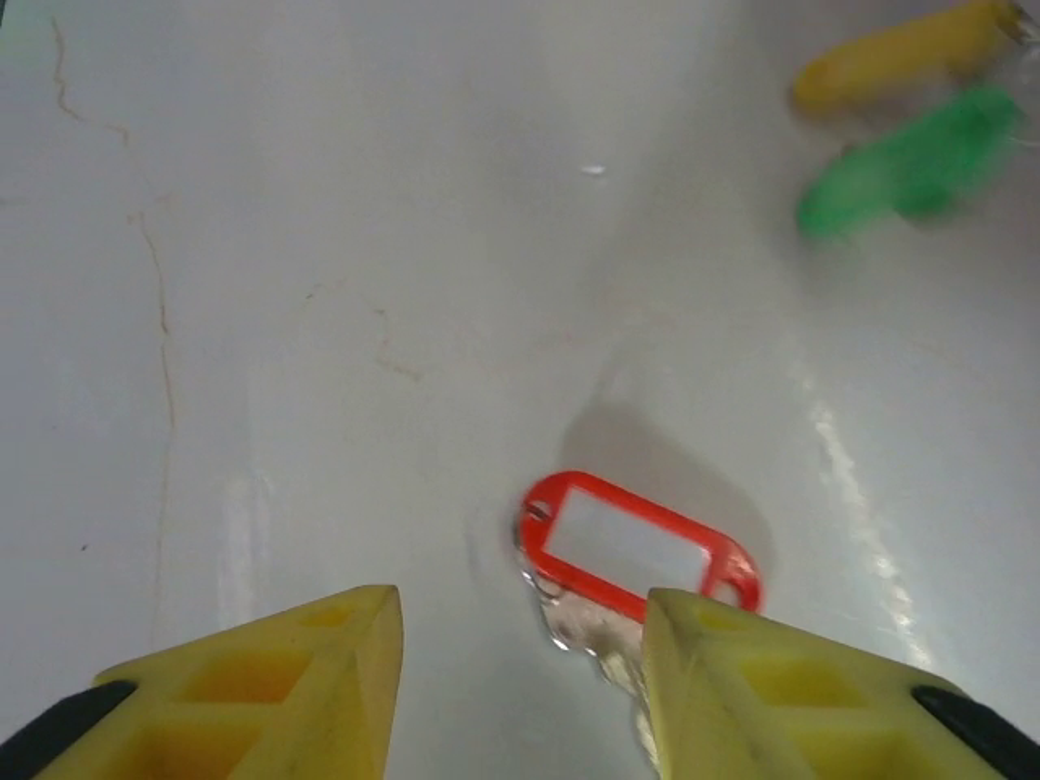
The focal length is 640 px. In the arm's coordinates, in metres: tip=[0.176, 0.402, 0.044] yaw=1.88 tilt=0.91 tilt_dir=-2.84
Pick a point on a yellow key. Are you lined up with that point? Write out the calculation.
Yellow key: pixel (910, 57)
Going straight down, the gripper lands at: (524, 634)
Gap right in the picture: about 0.100 m
Gap up in the picture: about 0.139 m
Picture right, in the arm's axes = (cos(yaw), sin(yaw)) = (cos(1.88), sin(1.88)) = (-0.304, 0.953)
Picture up, in the arm's axes = (-sin(yaw), cos(yaw)) = (-0.953, -0.304)
Move = gap right * picture right + gap up * picture up = 0.100 * (-0.304, 0.953) + 0.139 * (-0.953, -0.304) = (-0.163, 0.053) m
New position = tip + move = (0.176, 0.402) + (-0.163, 0.053) = (0.013, 0.455) m
Length of the move = sqrt((-0.163)^2 + 0.053^2) = 0.171 m
Lined up (within 0.02 m)? 0.171 >= 0.02, so no
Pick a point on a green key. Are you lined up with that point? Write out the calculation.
Green key: pixel (910, 161)
Going straight down, the gripper lands at: (524, 634)
Gap right in the picture: about 0.084 m
Gap up in the picture: about 0.094 m
Picture right, in the arm's axes = (cos(yaw), sin(yaw)) = (cos(1.88), sin(1.88)) = (-0.304, 0.953)
Picture up, in the arm's axes = (-sin(yaw), cos(yaw)) = (-0.953, -0.304)
Move = gap right * picture right + gap up * picture up = 0.084 * (-0.304, 0.953) + 0.094 * (-0.953, -0.304) = (-0.115, 0.051) m
New position = tip + move = (0.176, 0.402) + (-0.115, 0.051) = (0.061, 0.453) m
Length of the move = sqrt((-0.115)^2 + 0.051^2) = 0.126 m
Lined up (within 0.02 m)? 0.126 >= 0.02, so no
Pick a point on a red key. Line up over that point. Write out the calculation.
Red key: pixel (637, 545)
Going straight down, the gripper lands at: (524, 634)
Gap right in the picture: about 0.022 m
Gap up in the picture: about 0.015 m
Picture right, in the arm's axes = (cos(yaw), sin(yaw)) = (cos(1.88), sin(1.88)) = (-0.304, 0.953)
Picture up, in the arm's axes = (-sin(yaw), cos(yaw)) = (-0.953, -0.304)
Move = gap right * picture right + gap up * picture up = 0.022 * (-0.304, 0.953) + 0.015 * (-0.953, -0.304) = (-0.021, 0.016) m
New position = tip + move = (0.176, 0.402) + (-0.021, 0.016) = (0.155, 0.418) m
Length of the move = sqrt((-0.021)^2 + 0.016^2) = 0.026 m
Already lined up (within 0.02 m)? 0.026 >= 0.02, so no
